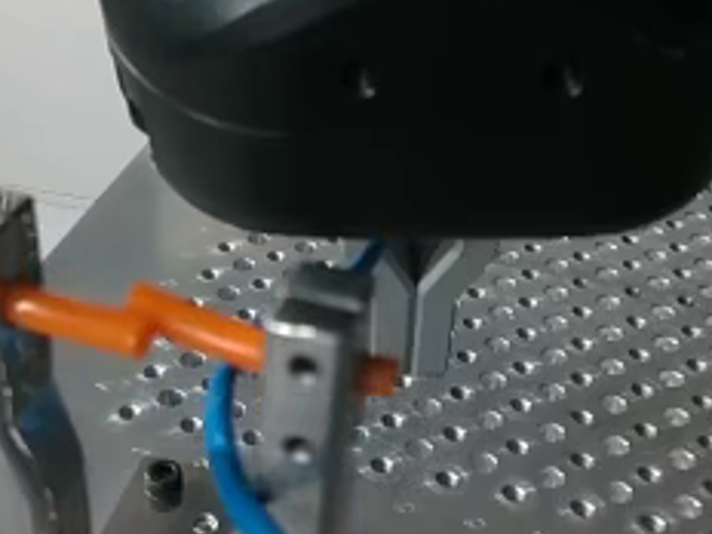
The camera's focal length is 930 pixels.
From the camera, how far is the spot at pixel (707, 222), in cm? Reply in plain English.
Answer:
In this image, the depth of the spot at pixel (707, 222) is roughly 42.3cm.
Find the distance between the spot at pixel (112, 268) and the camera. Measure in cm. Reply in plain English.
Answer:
The photo places the spot at pixel (112, 268) at a depth of 35.3cm.
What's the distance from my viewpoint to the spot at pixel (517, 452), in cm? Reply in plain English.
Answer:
The distance between the lens and the spot at pixel (517, 452) is 29.6cm.
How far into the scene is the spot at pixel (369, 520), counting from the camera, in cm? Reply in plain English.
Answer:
The spot at pixel (369, 520) is at a depth of 26.3cm.
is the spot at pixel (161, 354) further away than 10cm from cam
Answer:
Yes
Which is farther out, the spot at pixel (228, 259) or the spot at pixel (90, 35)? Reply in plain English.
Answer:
Out of the spot at pixel (228, 259) and the spot at pixel (90, 35), the one further from the camera is the spot at pixel (90, 35).
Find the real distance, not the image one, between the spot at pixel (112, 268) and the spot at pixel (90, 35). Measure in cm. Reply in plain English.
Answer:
The distance of the spot at pixel (112, 268) from the spot at pixel (90, 35) is about 122.5cm.
